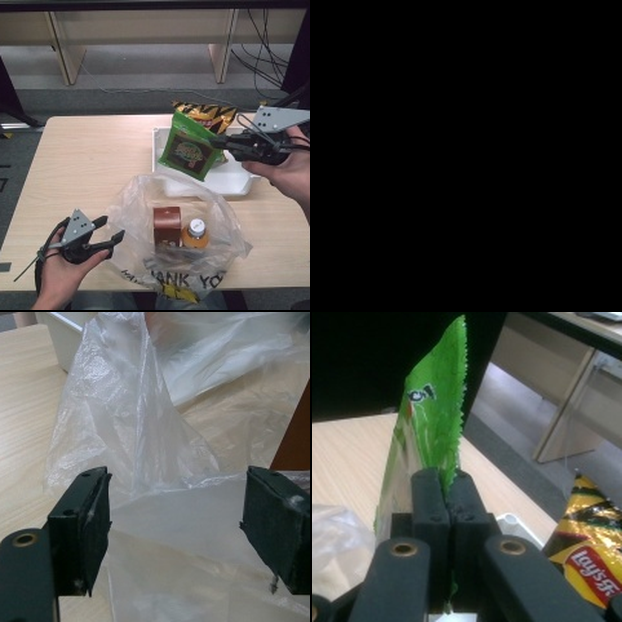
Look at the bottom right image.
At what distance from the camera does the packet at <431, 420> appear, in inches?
Around 4.9 in.
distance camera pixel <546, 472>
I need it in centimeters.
Around 191.4 cm.
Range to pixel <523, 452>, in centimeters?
Around 201.0 cm.
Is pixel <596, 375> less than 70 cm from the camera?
No.
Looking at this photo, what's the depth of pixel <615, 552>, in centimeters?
Around 29.8 cm.
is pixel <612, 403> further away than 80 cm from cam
Yes.
